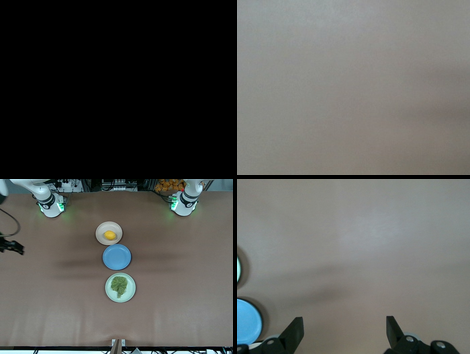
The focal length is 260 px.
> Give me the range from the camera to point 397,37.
0.614 metres
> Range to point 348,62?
0.644 metres
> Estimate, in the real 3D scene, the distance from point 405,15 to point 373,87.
0.189 metres
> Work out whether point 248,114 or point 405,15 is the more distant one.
Point 248,114
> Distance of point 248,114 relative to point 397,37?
0.427 metres
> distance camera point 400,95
0.642 metres
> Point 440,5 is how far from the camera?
0.585 metres
